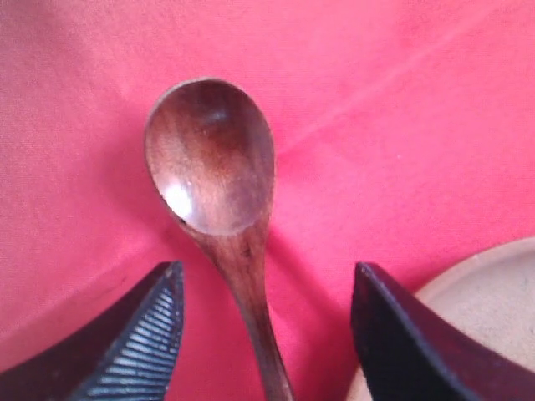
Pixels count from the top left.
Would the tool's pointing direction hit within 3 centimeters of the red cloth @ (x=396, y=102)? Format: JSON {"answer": false}
